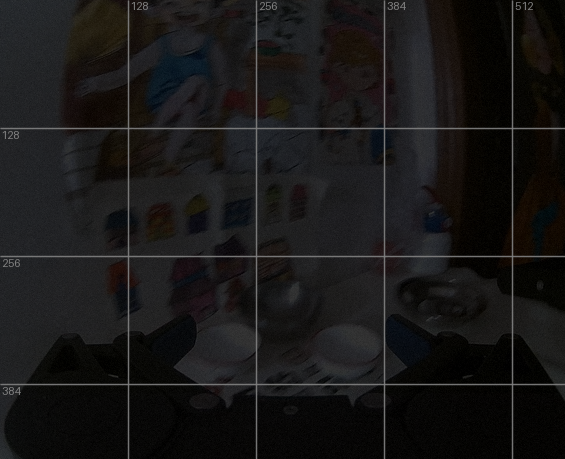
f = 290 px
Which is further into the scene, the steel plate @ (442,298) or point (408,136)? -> Point (408,136).
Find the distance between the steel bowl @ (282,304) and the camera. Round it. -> About 43 centimeters.
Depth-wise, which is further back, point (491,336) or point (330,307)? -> Point (330,307).
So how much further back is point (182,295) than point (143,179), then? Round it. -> About 6 centimeters.
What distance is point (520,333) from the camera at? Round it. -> About 34 centimeters.
